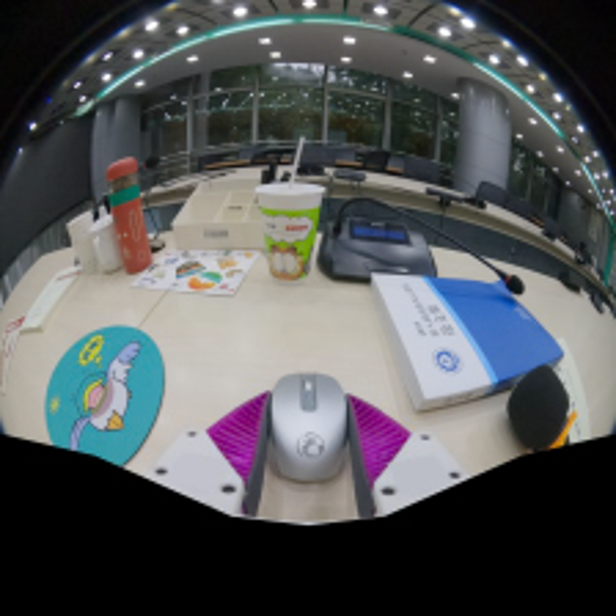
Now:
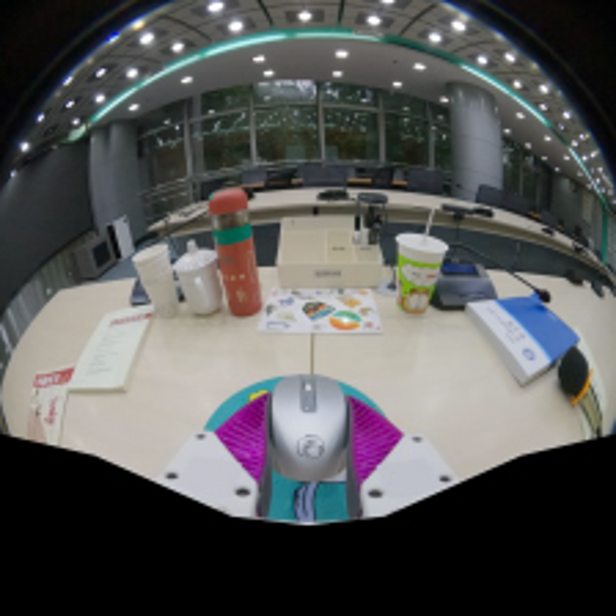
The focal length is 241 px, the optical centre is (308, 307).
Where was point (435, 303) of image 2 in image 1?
[326, 271]
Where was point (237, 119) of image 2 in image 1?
[246, 98]
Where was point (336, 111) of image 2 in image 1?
[347, 97]
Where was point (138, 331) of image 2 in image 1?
[66, 285]
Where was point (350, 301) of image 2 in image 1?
[227, 262]
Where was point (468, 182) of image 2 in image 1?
[472, 178]
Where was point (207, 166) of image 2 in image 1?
[210, 141]
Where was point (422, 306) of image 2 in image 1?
[291, 270]
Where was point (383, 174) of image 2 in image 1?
[378, 159]
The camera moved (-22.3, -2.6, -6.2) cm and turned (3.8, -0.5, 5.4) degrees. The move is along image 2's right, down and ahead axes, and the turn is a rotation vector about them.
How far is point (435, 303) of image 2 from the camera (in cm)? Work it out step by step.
Match in image 1: (326, 271)
Lens distortion: too large to triangulate
Depth ≈ 43.3 cm
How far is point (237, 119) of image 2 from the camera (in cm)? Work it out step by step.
Match in image 1: (246, 98)
Lens distortion: too large to triangulate
Depth ≈ 354.6 cm
